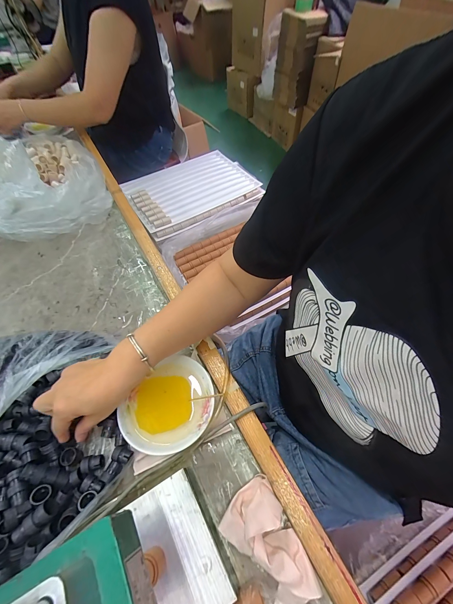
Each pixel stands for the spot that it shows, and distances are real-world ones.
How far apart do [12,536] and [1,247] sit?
1.870ft

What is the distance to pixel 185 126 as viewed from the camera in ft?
5.10

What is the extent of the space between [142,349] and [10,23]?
6.049 feet

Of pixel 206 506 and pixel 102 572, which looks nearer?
pixel 102 572

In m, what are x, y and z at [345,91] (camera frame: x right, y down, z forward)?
(0.089, -0.159, 0.192)

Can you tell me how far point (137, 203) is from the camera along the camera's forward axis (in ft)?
2.90

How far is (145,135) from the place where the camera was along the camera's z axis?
0.97m

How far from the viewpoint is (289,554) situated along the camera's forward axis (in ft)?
0.94

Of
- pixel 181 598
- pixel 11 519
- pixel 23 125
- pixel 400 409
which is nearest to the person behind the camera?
pixel 400 409

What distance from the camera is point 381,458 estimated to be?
246 millimetres

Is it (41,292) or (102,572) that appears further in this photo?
(41,292)

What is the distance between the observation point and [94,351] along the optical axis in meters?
0.40

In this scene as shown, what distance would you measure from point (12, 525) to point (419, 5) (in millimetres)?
1961

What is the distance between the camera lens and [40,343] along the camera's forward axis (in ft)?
1.34

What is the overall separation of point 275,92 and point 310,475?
93.50 inches

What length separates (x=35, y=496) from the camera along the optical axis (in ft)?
0.99

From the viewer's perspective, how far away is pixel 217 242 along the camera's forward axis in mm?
867

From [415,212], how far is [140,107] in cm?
96.8

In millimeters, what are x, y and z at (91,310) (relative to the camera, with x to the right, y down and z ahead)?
(-258, 16, 486)

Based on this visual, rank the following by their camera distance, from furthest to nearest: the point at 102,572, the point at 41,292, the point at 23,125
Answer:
the point at 23,125 → the point at 41,292 → the point at 102,572

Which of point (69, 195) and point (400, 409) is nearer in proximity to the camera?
point (400, 409)

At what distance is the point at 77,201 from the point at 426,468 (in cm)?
71.9

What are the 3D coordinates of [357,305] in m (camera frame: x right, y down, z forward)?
(0.113, 0.003, 0.219)
